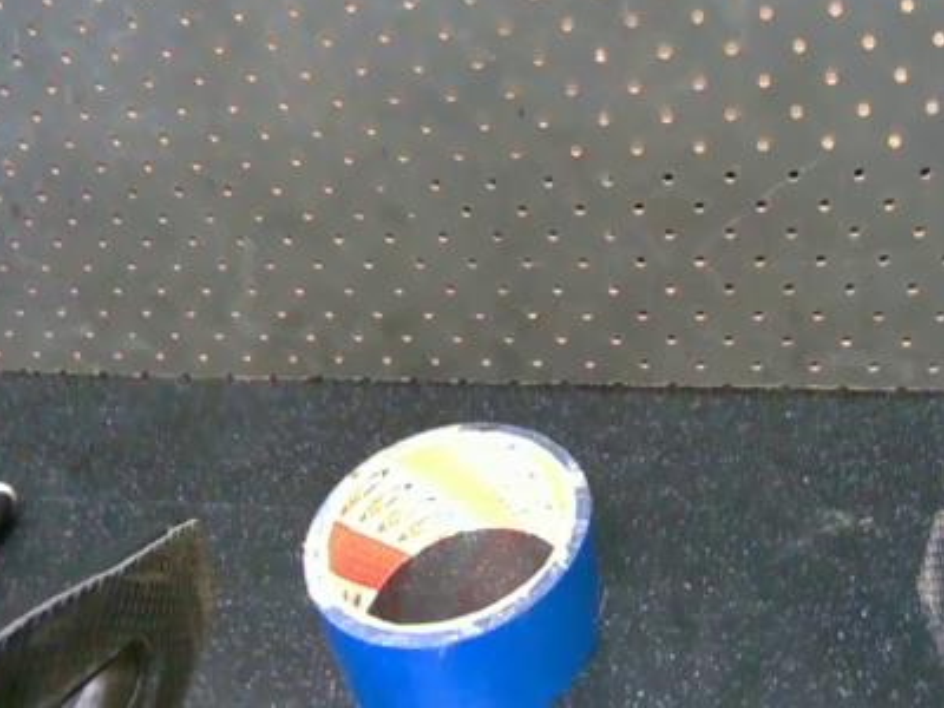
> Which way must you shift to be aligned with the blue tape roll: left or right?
left
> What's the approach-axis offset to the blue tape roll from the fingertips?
65 mm
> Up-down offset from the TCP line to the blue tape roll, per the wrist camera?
down 116 mm
